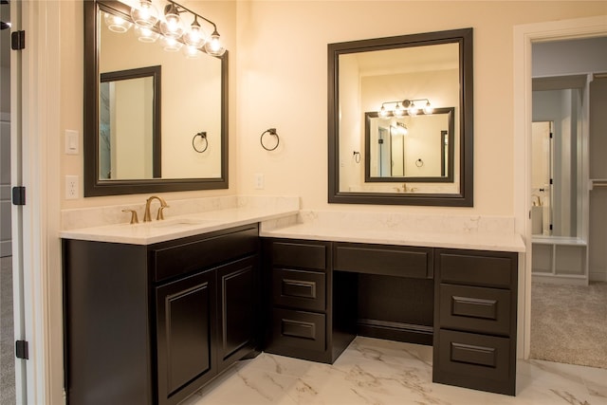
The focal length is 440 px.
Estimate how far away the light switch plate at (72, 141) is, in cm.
211.2
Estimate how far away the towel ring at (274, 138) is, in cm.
339.6
